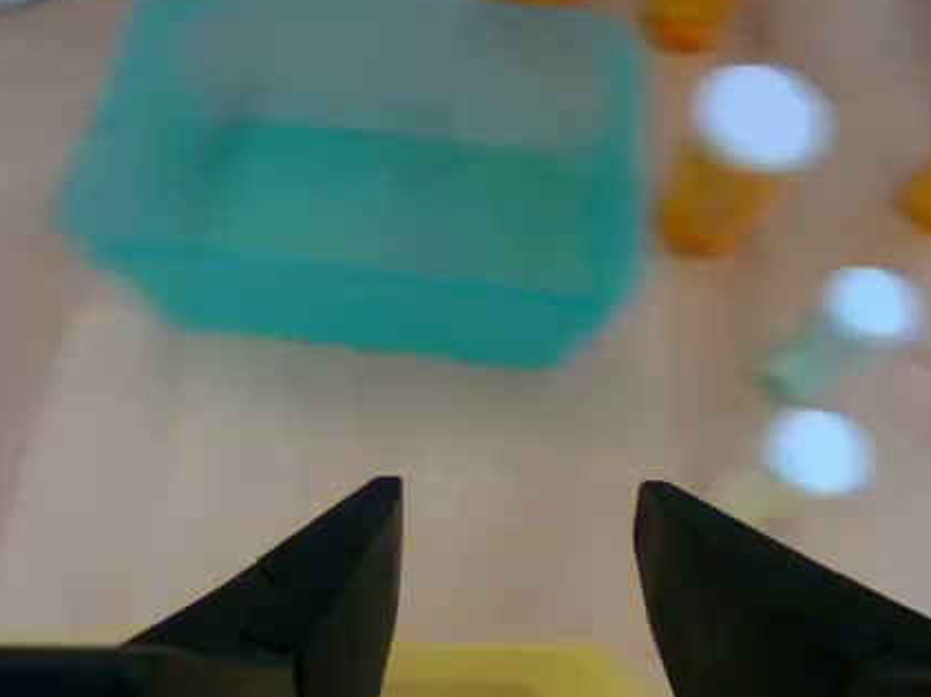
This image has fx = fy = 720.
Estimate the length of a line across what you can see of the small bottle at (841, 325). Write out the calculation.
Physical size ≈ 6.2 cm
Edges: (762, 372), (911, 285)
Size in pixels = sqrt((911 - 762)^2 + (372 - 285)^2) = 173 px
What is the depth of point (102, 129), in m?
0.24
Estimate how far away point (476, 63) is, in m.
0.29
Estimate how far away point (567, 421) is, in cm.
27.8
